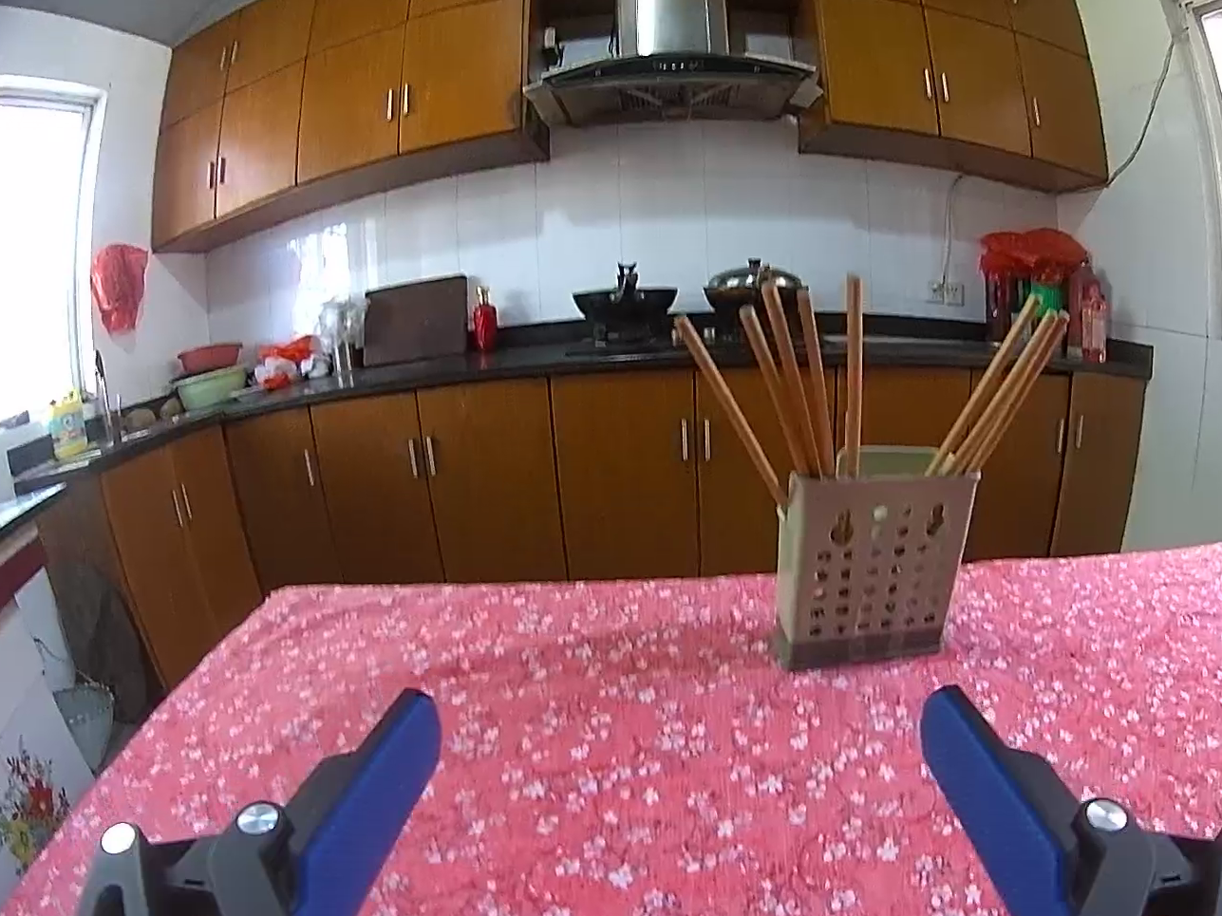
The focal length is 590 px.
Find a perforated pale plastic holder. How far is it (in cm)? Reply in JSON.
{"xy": [868, 554], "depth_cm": 36.5}
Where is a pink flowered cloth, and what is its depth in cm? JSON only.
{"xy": [684, 880], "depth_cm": 23.4}
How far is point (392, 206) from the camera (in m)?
1.71
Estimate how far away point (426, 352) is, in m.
1.82
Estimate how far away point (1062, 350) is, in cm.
169.3
